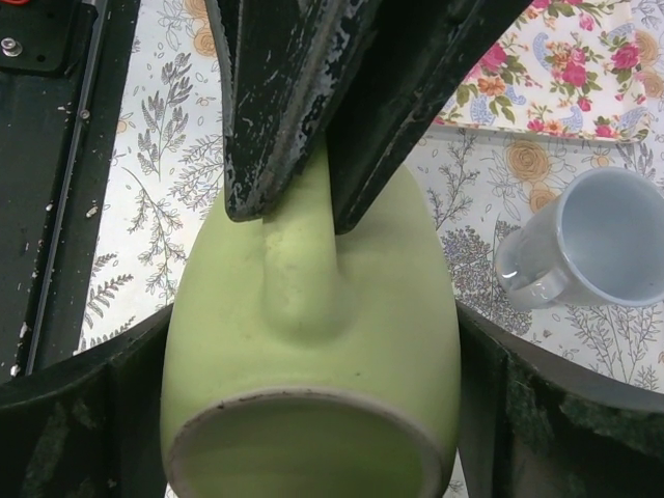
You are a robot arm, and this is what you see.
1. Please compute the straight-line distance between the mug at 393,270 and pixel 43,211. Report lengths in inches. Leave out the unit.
12.4
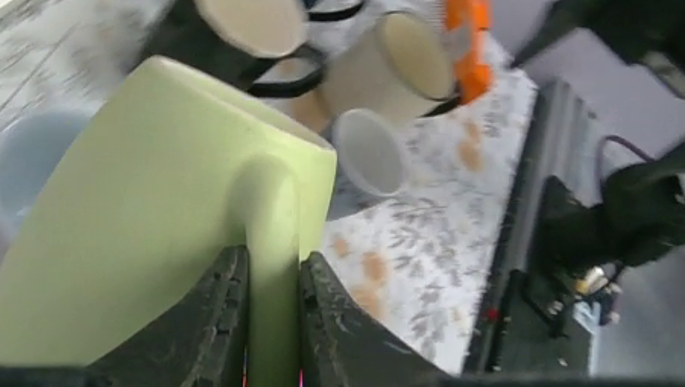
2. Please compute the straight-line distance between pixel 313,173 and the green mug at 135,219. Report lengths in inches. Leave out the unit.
1.8
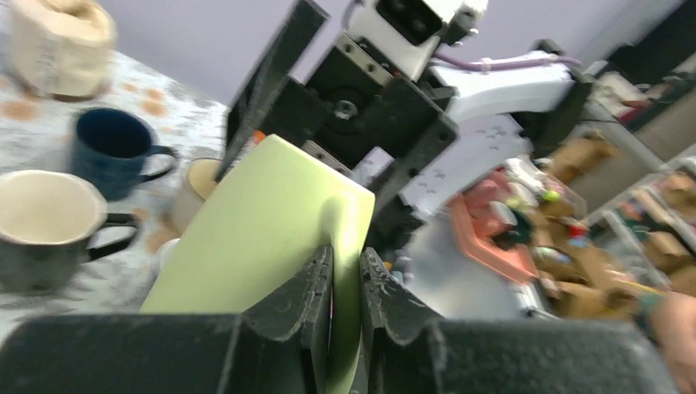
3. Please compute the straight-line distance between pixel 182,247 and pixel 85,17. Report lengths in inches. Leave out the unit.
20.8
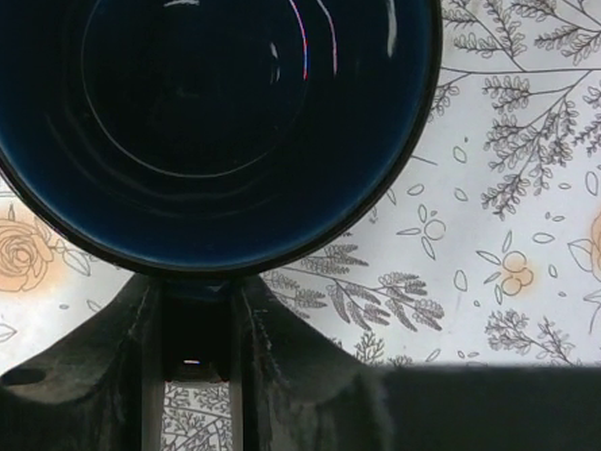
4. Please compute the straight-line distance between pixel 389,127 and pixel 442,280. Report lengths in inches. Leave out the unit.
5.0
